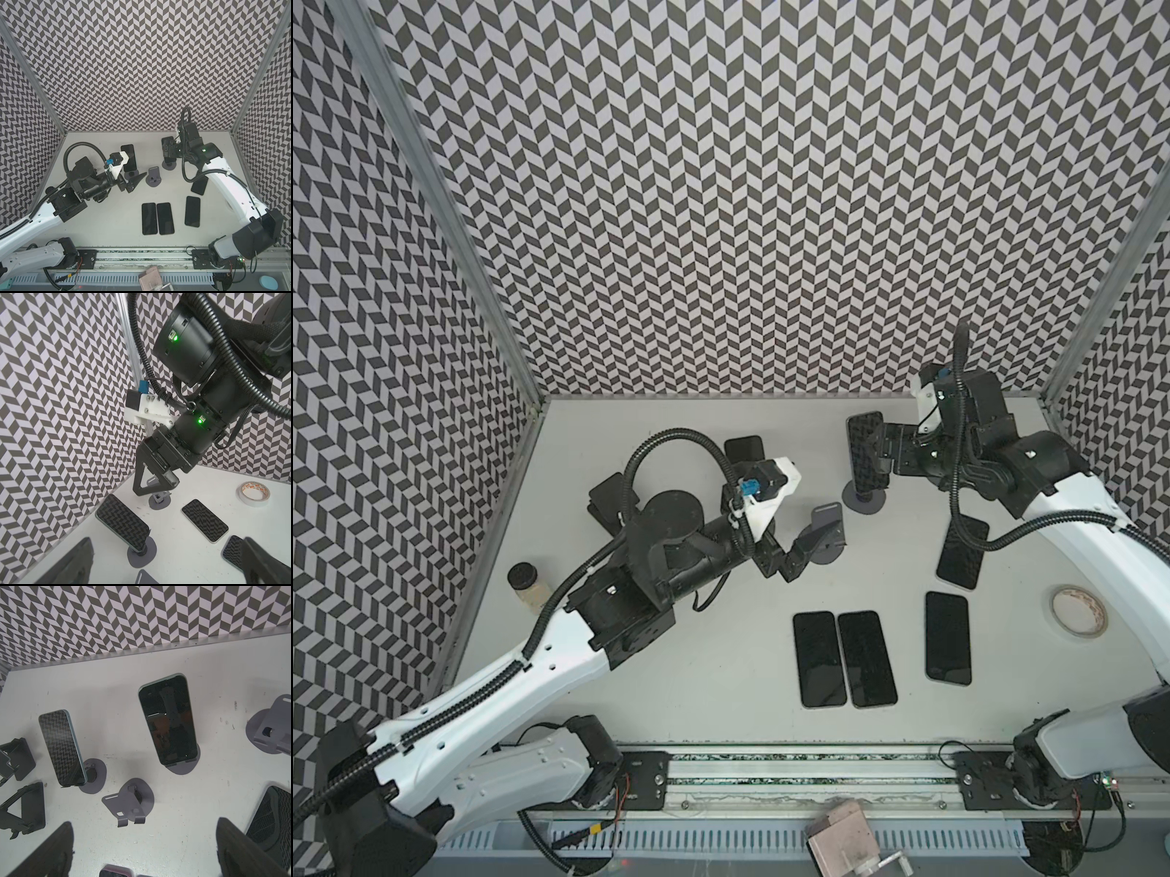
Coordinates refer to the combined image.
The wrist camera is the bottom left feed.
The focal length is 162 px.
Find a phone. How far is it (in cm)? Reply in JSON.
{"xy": [166, 719], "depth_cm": 24.8}
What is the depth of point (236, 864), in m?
0.075
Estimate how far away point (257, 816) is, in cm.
28.6
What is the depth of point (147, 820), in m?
0.346
